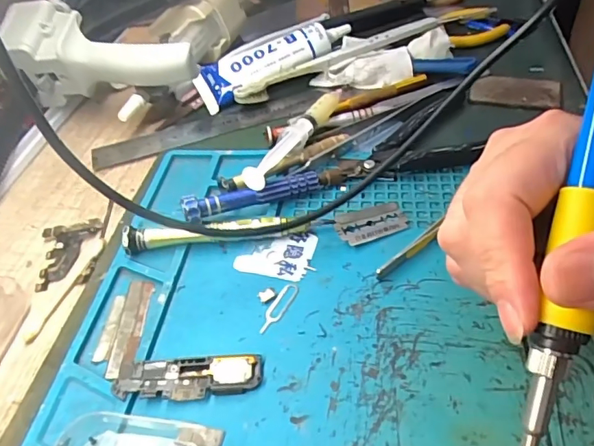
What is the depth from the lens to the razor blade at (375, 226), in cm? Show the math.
Edge pixels: (336, 231), (406, 215)
Physical size parallel to the image plane ≈ 4.1 cm
Size in pixels = √((406 − 336)² + (231 − 215)²) = 72 px
Focal length ≈ 490 px
Distance = focal length × physical size ÷ size in pixels = 490 × 4.1 ÷ 72 = 27.9 cm
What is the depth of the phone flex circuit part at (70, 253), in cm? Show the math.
Edge pixels: (93, 218), (35, 292)
Physical size parallel to the image plane ≈ 5.7 cm
Size in pixels = √((93 − 35)² + (292 − 218)²) = 94 px
Distance = focal length × physical size ÷ size in pixels = 490 × 5.7 ÷ 94 = 29.7 cm
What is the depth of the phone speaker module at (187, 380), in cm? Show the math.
Edge pixels: (113, 385), (262, 373)
Physical size parallel to the image plane ≈ 6.8 cm
Size in pixels = √((262 − 113)² + (385 − 373)²) = 149 px
Distance = focal length × physical size ÷ size in pixels = 490 × 6.8 ÷ 149 = 22.4 cm
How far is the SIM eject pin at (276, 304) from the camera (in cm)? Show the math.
Edge pixels: (296, 284), (259, 333)
Physical size parallel to the image plane ≈ 3.1 cm
Size in pixels = √((296 − 259)² + (333 − 284)²) = 61 px
Distance = focal length × physical size ÷ size in pixels = 490 × 3.1 ÷ 61 = 24.9 cm
